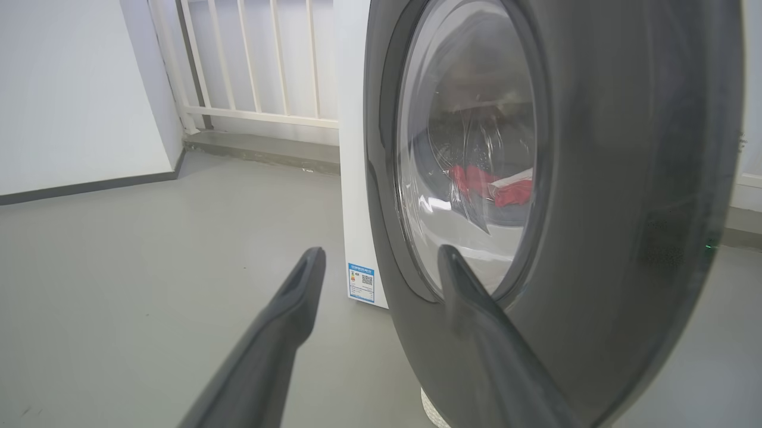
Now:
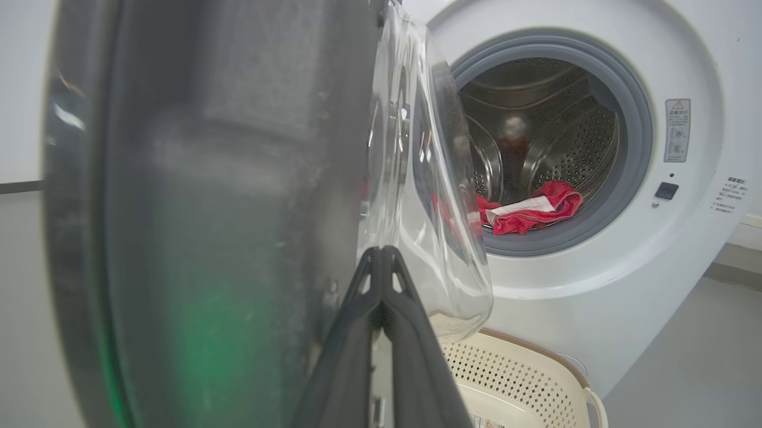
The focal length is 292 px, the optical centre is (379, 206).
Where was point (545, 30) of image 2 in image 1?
out of view
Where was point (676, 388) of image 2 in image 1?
[687, 347]
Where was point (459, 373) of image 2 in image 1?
hidden
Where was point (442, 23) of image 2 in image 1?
out of view
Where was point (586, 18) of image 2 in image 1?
out of view
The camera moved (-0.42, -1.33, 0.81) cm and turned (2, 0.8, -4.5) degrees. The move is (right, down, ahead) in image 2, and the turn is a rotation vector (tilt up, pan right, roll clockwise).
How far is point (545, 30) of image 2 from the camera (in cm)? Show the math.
Same point in image 1: out of view, so can't triangulate
Depth ≈ 35.5 cm
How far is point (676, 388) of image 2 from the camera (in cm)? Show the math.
Same point in image 1: (687, 347)
Lens distortion: too large to triangulate
Depth ≈ 60.9 cm
